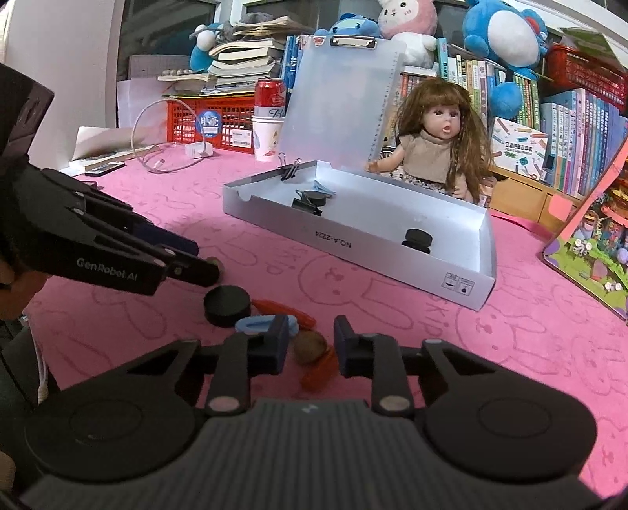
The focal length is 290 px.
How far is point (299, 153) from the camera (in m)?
0.584
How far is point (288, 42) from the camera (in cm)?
55.0
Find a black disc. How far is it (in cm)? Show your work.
Position in the image: (227, 305)
Edges: (203, 306), (251, 306)
Apparent span = 251 - 203 = 48 px
Physical span ≈ 3.3 cm
Depth = focal length * physical span / apparent span = 290 * 3.3 / 48 = 19.9 cm
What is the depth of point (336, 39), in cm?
50.5
